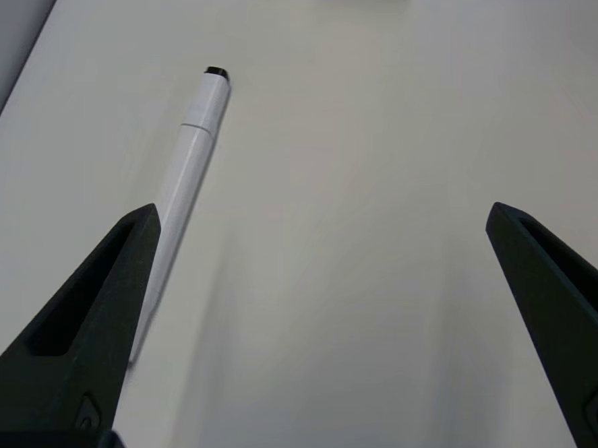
Input: What's the z-distance of the spot at (213, 271) from the camera?
1. 0.13 m
2. 0.21 m
Output: 2
Input: Along the viewing direction, how far away is the spot at (533, 140)?
1. 0.07 m
2. 0.22 m
3. 0.15 m
4. 0.10 m
Output: 2
Input: Range to the spot at (44, 296)?
1. 0.12 m
2. 0.21 m
Output: 2
Input: does the spot at (73, 133) sit further than 0.1 m away from the lens
1. Yes
2. No
Output: 1
Input: How far does the camera sit from the spot at (303, 38)?
1. 0.25 m
2. 0.39 m
3. 0.60 m
Output: 1
Input: Which is closest to the camera between the spot at (106, 200) and the spot at (340, 393)?
1. the spot at (340, 393)
2. the spot at (106, 200)
Output: 1
Input: how far the spot at (533, 140) from the spot at (44, 296)
1. 1.18 m
2. 0.26 m
3. 0.12 m
4. 0.55 m
Output: 2
